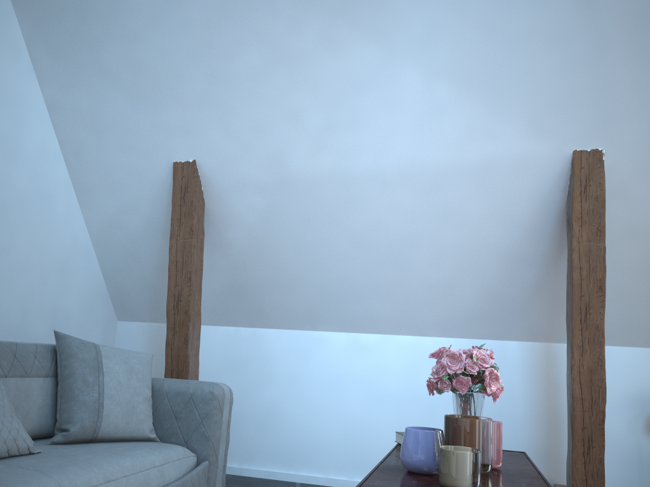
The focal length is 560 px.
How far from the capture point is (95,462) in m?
2.07

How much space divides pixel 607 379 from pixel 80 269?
3335 millimetres

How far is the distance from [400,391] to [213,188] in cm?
171

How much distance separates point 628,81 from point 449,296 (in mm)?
1480

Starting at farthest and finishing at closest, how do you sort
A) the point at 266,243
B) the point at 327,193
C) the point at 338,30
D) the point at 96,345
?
the point at 266,243 > the point at 327,193 > the point at 338,30 > the point at 96,345

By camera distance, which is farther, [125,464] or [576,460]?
[576,460]

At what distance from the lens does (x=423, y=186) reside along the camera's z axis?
3097 millimetres

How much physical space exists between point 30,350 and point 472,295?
235 cm

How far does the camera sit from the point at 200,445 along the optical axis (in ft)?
8.86

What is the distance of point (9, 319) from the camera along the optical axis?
3129 mm

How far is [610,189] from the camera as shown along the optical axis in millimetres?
2881

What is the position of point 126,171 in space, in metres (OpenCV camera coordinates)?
(-1.23, -0.45, 3.48)

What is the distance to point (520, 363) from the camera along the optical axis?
3402mm

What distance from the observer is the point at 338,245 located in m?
3.39

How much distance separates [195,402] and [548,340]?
6.84 feet

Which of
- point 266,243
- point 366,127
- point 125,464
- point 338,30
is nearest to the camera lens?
point 125,464

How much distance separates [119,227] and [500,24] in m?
2.59

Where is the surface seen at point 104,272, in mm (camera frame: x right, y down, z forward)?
(-1533, 201, 3913)

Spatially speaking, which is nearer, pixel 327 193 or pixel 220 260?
pixel 327 193

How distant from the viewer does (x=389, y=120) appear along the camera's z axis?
117 inches

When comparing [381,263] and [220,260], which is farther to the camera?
[220,260]

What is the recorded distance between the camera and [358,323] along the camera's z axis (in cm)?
363

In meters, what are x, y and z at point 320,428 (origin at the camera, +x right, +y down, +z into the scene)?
(-0.03, 1.18, 3.60)
